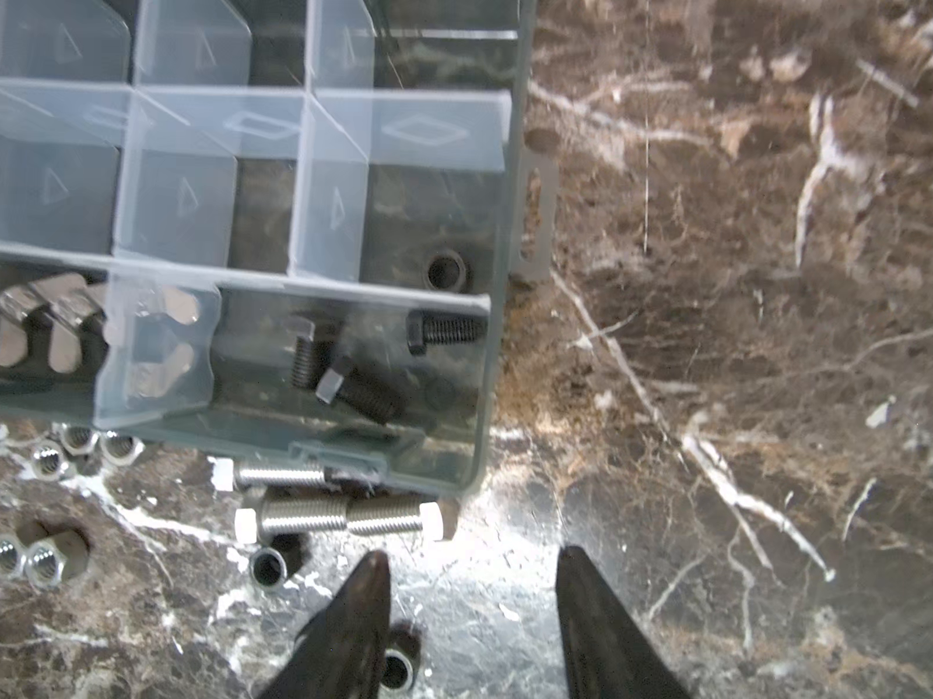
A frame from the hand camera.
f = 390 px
A gripper sweeps horizontally across the image from the right edge to the left edge. Which does it pass first, the silver nuts seen at x=34, y=563 or the black bolts seen at x=357, y=388? The black bolts.
If y increases upward from the bottom of the image, is the y of the black bolts seen at x=357, y=388 minus the y of the silver nuts seen at x=34, y=563 negative or positive? Positive.
Counting objects from the left edge of the photo, would the wing nuts seen at x=66, y=349 be counted before the black bolts seen at x=357, y=388? Yes.
Dragging the silver nuts seen at x=34, y=563 to the right in the image: toward the centre or away from the centre? Toward the centre.
To place a cup beside the wing nuts seen at x=66, y=349 on the side away from the silver hex bolts seen at x=339, y=517, should it go left or right of the wing nuts seen at x=66, y=349 in the image? Left.
